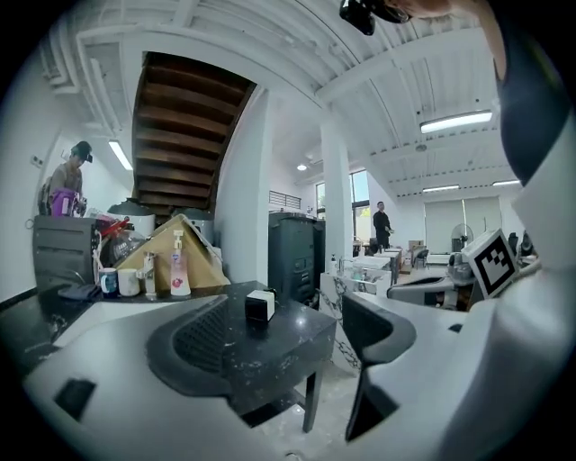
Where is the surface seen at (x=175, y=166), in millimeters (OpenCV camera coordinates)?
(-1604, -932, 1501)

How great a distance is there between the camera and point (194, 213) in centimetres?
135.1

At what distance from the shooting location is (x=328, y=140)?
149.1 centimetres

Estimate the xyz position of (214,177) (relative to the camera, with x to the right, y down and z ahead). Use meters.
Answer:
(-1.127, -0.828, 1.876)

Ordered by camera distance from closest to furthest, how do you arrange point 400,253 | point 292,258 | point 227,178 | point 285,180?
point 292,258, point 227,178, point 400,253, point 285,180

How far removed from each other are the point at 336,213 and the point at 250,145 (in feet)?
3.723

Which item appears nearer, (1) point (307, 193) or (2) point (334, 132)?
(2) point (334, 132)

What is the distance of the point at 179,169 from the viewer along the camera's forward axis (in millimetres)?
1574

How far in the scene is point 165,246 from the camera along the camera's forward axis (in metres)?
0.430

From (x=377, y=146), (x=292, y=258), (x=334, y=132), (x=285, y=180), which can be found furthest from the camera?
(x=285, y=180)

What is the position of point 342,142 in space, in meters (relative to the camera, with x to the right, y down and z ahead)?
(0.683, -1.107, 1.454)

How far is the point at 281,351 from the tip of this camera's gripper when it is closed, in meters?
0.221

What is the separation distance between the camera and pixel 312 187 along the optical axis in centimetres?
645.3

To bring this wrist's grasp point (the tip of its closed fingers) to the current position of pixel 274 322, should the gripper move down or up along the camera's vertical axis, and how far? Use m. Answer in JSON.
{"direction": "down", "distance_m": 0.197}

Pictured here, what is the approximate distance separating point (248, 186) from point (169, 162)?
1366mm

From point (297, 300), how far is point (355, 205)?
17.624 ft

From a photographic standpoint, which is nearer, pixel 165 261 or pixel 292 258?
pixel 165 261

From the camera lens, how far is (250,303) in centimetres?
34.0

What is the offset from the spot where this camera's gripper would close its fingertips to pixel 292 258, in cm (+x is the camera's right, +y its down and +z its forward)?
(4.0, 19.5, 109.6)

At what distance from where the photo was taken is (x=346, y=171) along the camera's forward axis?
1.428 metres

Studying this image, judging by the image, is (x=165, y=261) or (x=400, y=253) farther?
(x=400, y=253)

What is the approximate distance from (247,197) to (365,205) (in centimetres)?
536.9

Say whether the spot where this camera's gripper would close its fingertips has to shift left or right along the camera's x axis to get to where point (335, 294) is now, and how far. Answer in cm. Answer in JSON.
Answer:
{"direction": "right", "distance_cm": 35.2}

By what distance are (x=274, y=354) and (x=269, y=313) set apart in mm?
132

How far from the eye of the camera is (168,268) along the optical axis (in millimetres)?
441

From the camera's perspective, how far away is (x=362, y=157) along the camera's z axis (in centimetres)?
224.3

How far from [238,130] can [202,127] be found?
0.576 m
